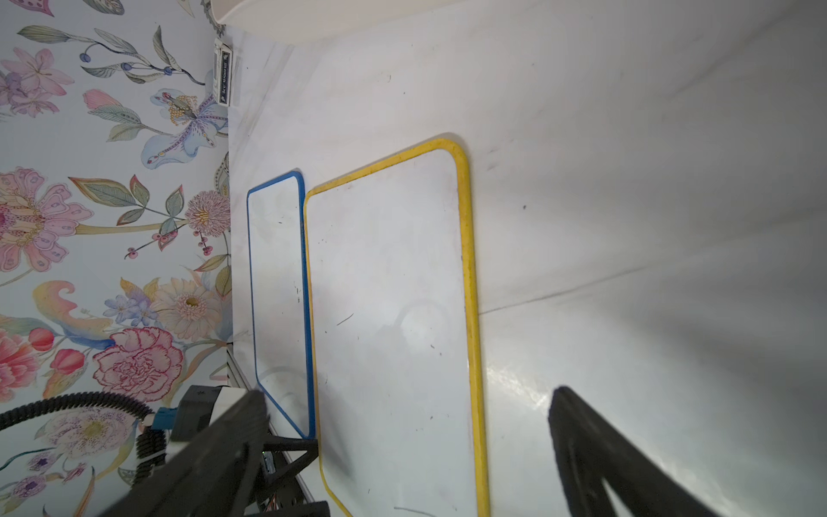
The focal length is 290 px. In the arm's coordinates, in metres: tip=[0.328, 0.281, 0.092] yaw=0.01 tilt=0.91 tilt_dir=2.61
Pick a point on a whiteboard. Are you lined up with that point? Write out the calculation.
Whiteboard: pixel (277, 198)
Spot straight below the gripper: (524, 351)
Error right in the image: about -0.339 m
Error up in the image: about 0.102 m
Image right, in the arm's axes = (cos(yaw), sin(yaw)) = (cos(0.01), sin(0.01)) = (1.000, 0.010)
Image up, in the arm's axes = (-sin(yaw), cos(yaw)) = (-0.010, 1.000)
Move = error right * image right + error up * image up = -0.339 * (1.000, 0.010) + 0.102 * (-0.010, 1.000) = (-0.340, 0.099) m
New position = tip + move = (0.328, 0.281) + (-0.340, 0.099) = (-0.012, 0.380) m
Length of the move = sqrt((-0.340)^2 + 0.099^2) = 0.354 m
Lined up (within 0.02 m)? 0.354 >= 0.02, so no
